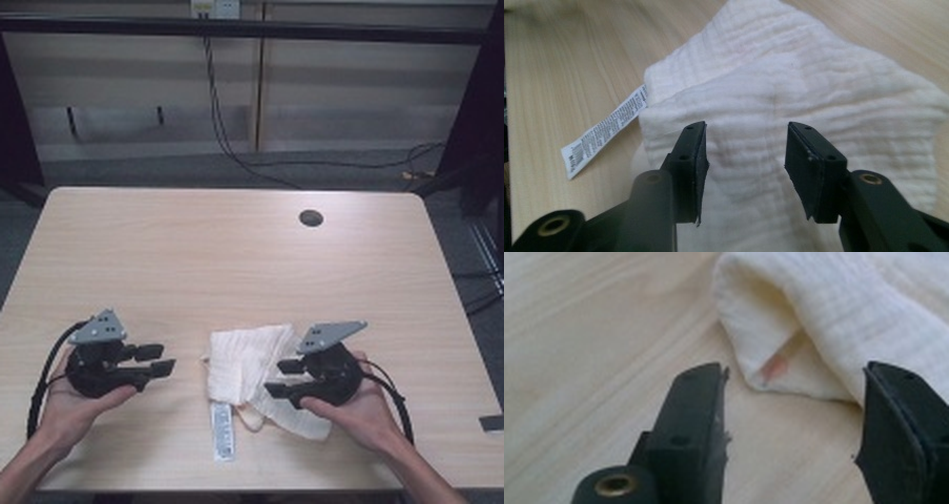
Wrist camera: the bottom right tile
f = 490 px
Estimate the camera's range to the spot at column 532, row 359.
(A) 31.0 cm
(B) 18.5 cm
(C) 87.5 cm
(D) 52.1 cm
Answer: B
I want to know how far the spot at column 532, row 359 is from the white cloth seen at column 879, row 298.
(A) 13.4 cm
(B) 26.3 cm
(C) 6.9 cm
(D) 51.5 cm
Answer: A
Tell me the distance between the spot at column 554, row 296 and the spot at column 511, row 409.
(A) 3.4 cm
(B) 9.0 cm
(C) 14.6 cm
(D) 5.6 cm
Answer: D
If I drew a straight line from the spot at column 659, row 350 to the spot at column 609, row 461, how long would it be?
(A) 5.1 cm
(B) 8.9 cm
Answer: A
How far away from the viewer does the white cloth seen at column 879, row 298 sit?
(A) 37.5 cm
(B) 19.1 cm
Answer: B
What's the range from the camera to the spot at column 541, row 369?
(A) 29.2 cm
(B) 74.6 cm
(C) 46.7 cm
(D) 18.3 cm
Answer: D
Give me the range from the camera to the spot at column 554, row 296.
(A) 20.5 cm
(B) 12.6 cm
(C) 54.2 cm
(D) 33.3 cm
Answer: A
